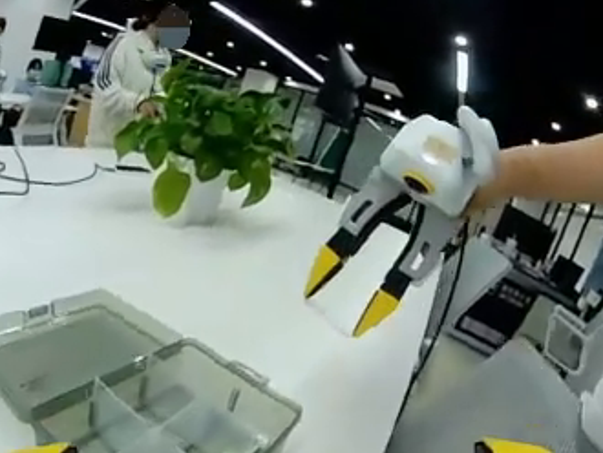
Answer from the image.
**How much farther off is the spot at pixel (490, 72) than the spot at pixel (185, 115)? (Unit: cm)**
347

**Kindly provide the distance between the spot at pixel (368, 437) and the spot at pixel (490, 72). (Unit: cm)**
500

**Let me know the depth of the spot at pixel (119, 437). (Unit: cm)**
21

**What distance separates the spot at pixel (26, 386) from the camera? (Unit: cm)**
20

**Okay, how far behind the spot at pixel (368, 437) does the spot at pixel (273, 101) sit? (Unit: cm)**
42

